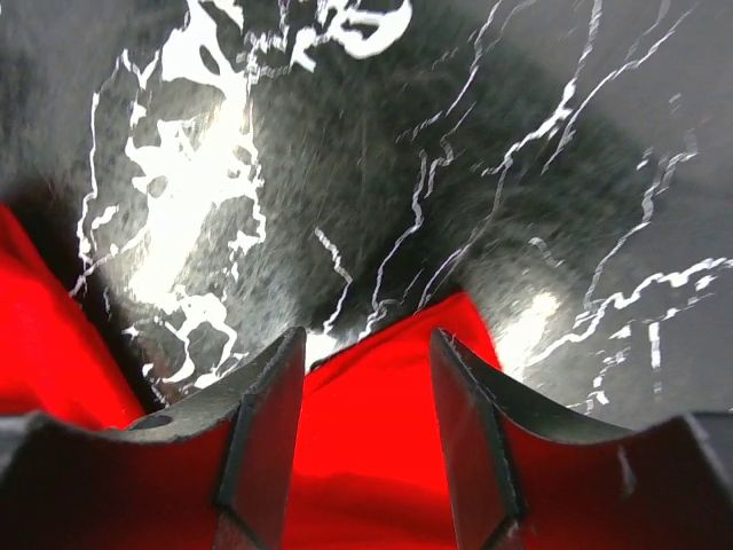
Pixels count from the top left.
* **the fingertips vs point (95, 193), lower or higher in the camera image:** Lower.
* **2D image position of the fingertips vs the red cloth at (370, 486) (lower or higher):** Higher.
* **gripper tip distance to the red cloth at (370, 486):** 69 mm.
